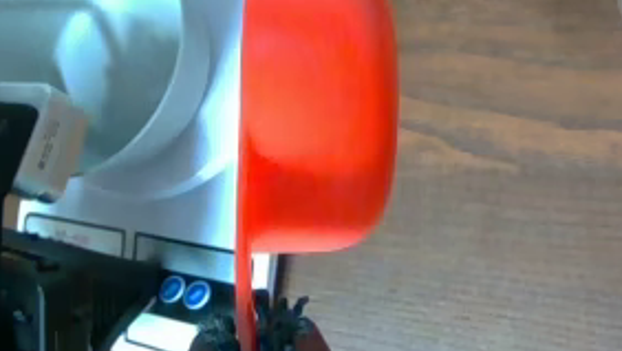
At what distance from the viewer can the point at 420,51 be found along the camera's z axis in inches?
13.36

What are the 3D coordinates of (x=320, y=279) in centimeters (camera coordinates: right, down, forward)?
(0.4, 4.8, 34.1)

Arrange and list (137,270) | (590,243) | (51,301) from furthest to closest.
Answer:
(137,270), (590,243), (51,301)

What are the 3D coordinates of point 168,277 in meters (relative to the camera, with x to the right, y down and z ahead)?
(-0.070, 0.049, 0.349)

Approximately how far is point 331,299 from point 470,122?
102 millimetres

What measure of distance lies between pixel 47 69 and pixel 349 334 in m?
0.200

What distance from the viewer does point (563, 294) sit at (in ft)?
1.001

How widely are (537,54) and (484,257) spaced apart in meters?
0.091

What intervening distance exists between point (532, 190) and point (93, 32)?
0.224 m

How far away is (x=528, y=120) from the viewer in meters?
0.318

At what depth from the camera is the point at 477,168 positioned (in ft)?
1.060

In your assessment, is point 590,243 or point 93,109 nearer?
point 590,243

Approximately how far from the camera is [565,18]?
0.318 m

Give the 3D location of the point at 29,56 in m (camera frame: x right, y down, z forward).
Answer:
(-0.144, -0.061, 0.349)

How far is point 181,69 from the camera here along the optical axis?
293 mm

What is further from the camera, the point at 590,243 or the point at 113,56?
the point at 113,56

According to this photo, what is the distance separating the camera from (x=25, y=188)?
0.257 meters

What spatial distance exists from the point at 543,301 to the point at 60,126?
20.6cm

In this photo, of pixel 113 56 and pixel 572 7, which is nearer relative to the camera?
pixel 572 7

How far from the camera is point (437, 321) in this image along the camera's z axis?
32.1 centimetres

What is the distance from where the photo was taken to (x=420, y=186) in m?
0.331

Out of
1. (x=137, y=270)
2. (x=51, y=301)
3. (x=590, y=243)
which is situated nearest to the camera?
(x=51, y=301)

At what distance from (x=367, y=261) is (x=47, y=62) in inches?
7.45
